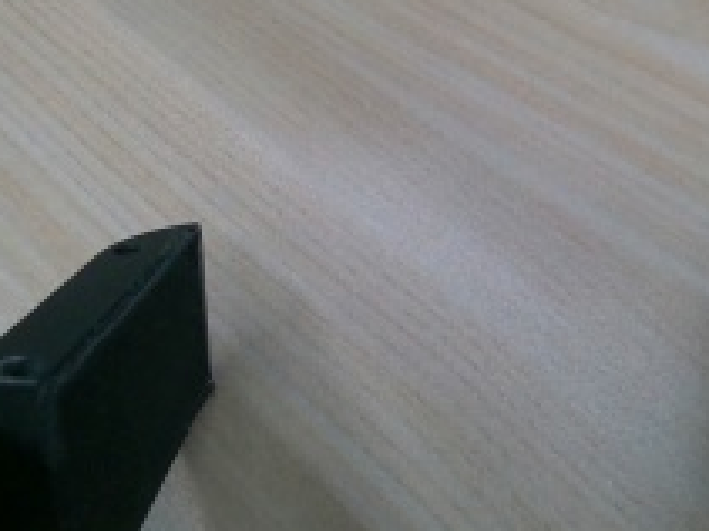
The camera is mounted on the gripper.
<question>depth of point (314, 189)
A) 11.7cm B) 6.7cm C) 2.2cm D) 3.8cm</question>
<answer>A) 11.7cm</answer>
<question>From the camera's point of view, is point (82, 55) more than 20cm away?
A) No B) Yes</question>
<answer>A) No</answer>
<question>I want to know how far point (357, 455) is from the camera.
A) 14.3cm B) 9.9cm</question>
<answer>B) 9.9cm</answer>
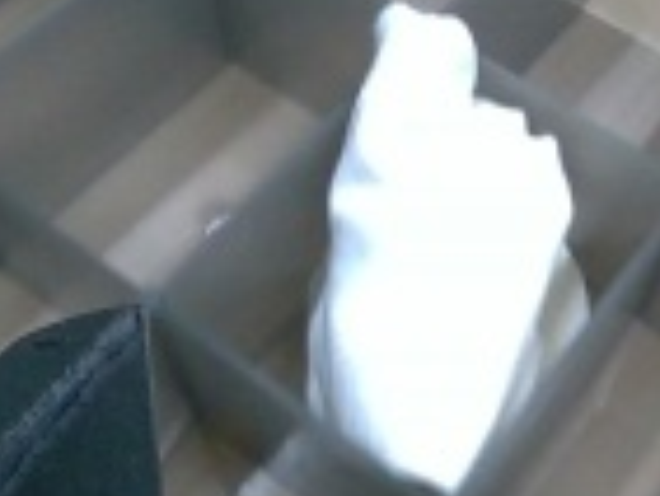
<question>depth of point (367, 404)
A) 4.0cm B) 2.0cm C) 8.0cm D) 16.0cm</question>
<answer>D) 16.0cm</answer>
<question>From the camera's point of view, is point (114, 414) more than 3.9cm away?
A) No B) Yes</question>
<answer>B) Yes</answer>
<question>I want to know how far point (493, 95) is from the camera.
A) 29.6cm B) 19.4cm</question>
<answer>B) 19.4cm</answer>
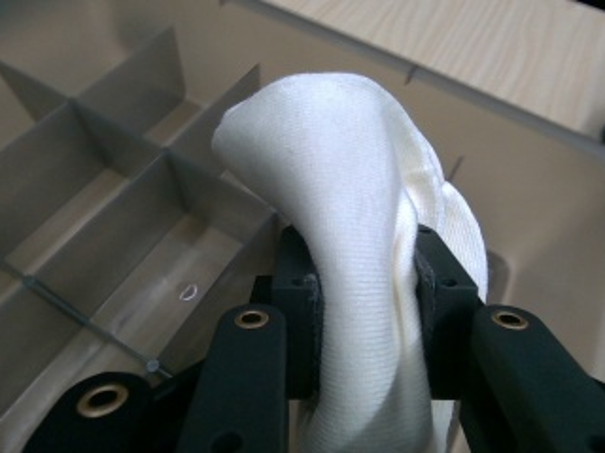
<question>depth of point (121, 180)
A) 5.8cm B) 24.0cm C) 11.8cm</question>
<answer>B) 24.0cm</answer>
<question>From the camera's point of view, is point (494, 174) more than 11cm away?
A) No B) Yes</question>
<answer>B) Yes</answer>
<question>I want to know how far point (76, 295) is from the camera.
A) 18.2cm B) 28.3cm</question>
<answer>A) 18.2cm</answer>
